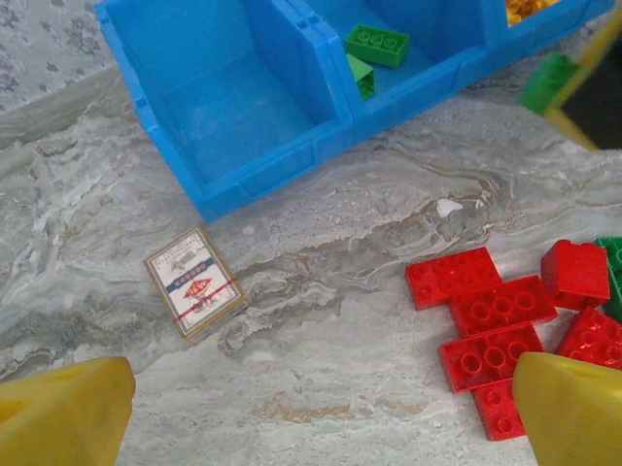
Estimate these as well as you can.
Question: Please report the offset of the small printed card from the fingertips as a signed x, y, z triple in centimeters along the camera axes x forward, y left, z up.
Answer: [22.2, 9.9, -0.8]

